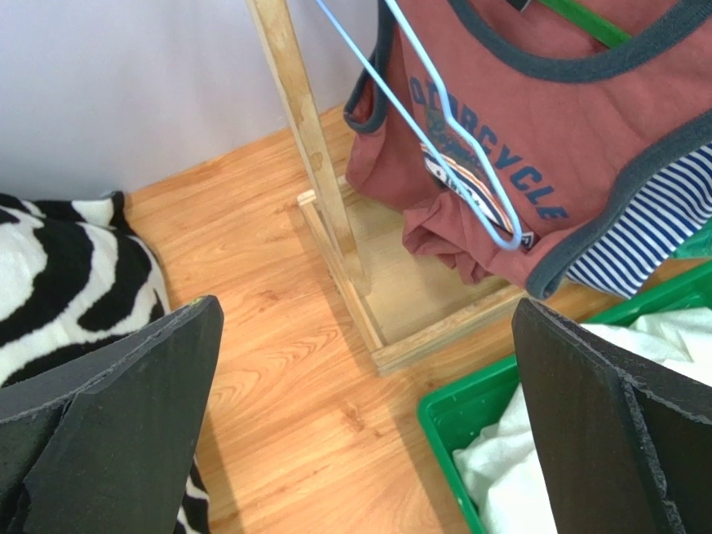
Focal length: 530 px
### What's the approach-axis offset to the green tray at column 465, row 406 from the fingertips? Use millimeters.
Looking down the gripper's axis, the fingertips are behind the green tray at column 465, row 406 by 142 millimeters.

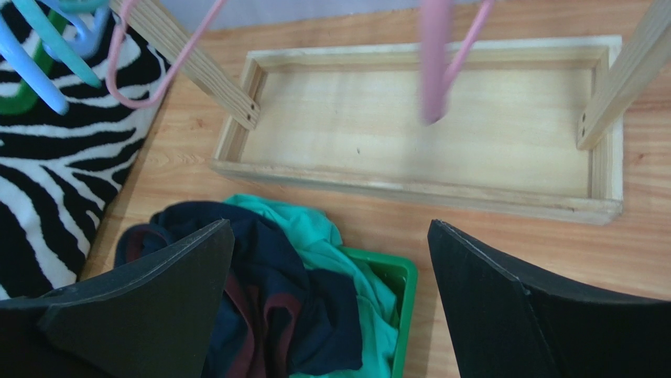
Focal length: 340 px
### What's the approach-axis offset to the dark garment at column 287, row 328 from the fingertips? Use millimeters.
Looking down the gripper's axis, the fingertips are behind the dark garment at column 287, row 328 by 22 millimeters.

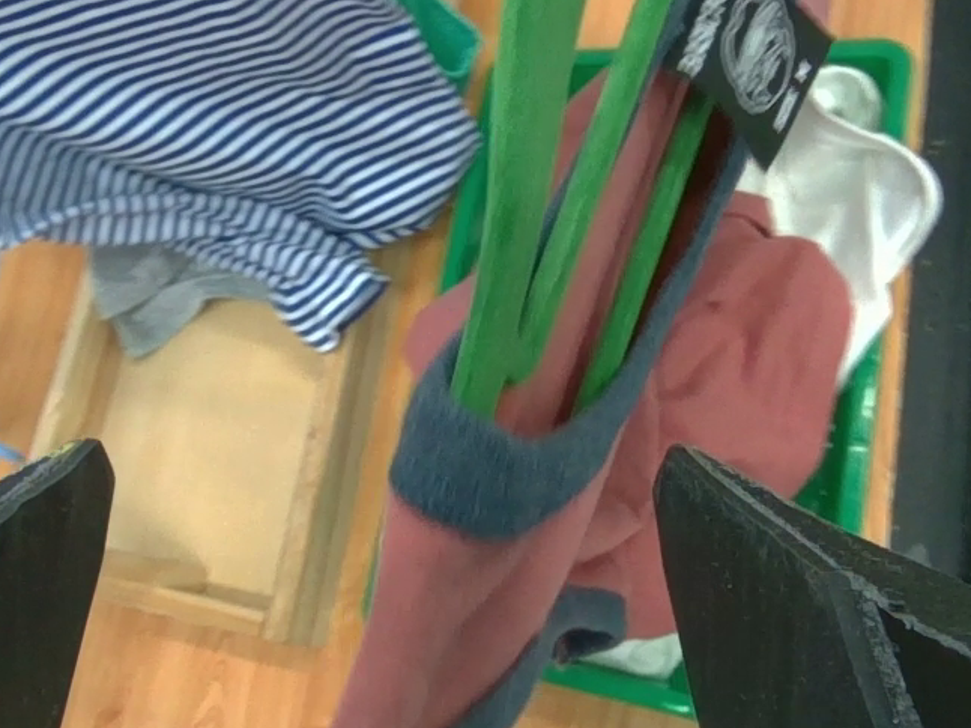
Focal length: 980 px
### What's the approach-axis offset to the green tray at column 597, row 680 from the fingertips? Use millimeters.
Looking down the gripper's axis, the fingertips are behind the green tray at column 597, row 680 by 107 millimeters.

